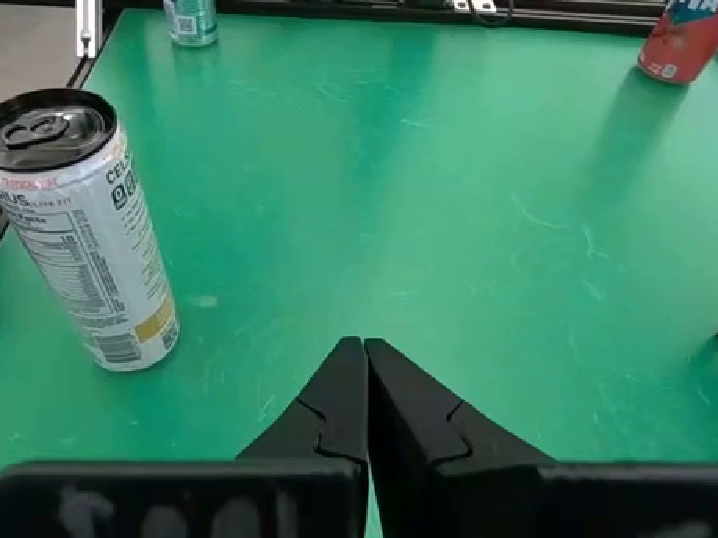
Quick one: the point at <571, 175> or the point at <252, 379>, which is farther out from the camera? -> The point at <571, 175>, I'd say.
I want to know how far the point at <707, 402> is from the camera. Measure in mm. -> 331 mm or so.
Can you estimate how far the point at <571, 175> is from the point at <252, 379> (mm)? -> My estimate is 335 mm.
Less than 220 mm from the camera: is that where the point at <665, 143> is? -> no
